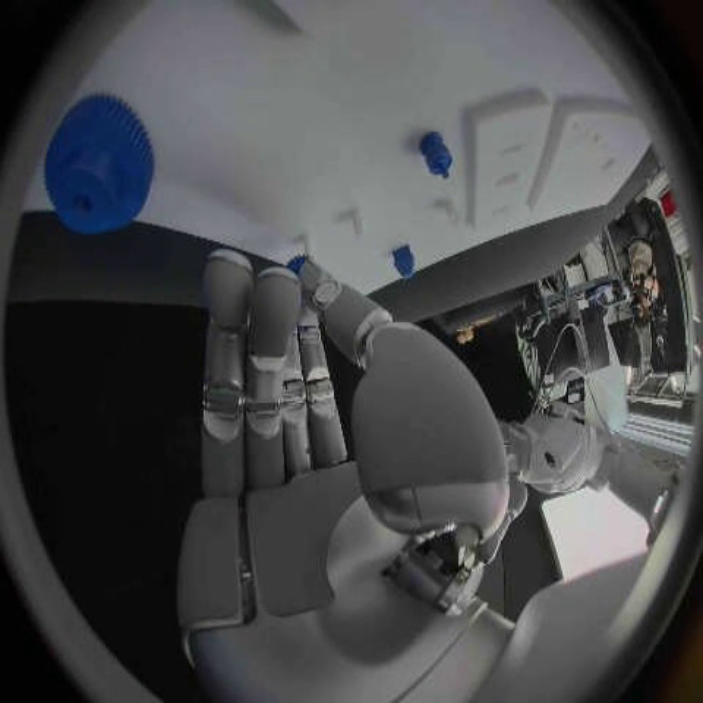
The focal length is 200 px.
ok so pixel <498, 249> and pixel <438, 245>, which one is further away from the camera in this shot Pixel <498, 249>.
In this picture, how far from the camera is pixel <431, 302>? About 43.0 cm.
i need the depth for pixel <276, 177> About 8.6 cm.
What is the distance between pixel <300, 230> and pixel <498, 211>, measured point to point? About 17.1 cm.
